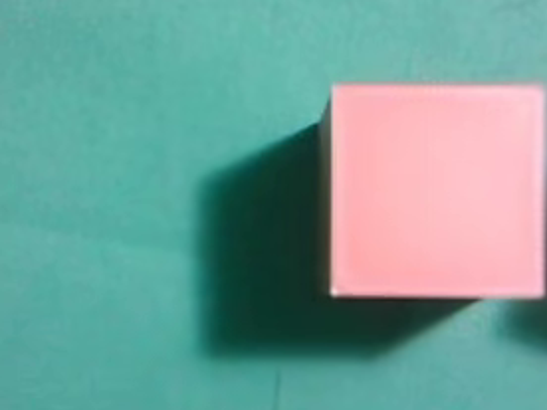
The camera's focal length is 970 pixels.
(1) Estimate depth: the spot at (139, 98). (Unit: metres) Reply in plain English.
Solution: Seen from the camera, the spot at (139, 98) lies at a depth of 0.169 metres.
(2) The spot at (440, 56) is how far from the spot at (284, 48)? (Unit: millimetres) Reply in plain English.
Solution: The distance of the spot at (284, 48) from the spot at (440, 56) is about 27 millimetres.
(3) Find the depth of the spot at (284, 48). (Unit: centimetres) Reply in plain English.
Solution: The spot at (284, 48) appears at a camera distance of 17.0 centimetres.
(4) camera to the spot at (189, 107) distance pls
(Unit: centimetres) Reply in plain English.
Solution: The camera is separated from the spot at (189, 107) by 16.9 centimetres.
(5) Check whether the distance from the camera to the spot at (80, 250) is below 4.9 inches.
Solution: no
